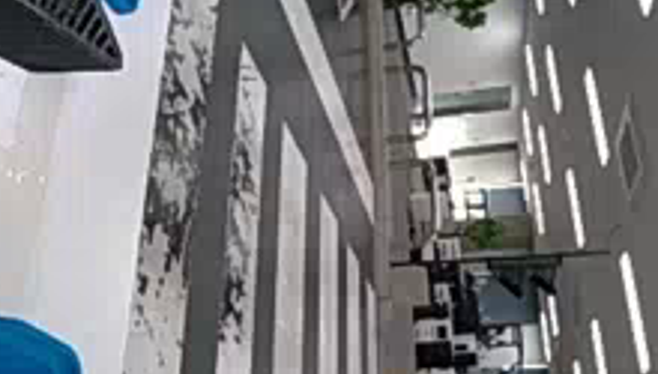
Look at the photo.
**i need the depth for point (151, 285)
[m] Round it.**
2.23 meters

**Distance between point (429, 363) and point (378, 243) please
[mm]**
2908 millimeters

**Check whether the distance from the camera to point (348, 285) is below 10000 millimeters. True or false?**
true

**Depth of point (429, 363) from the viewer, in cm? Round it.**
905 centimeters

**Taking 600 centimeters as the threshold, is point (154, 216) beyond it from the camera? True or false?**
false

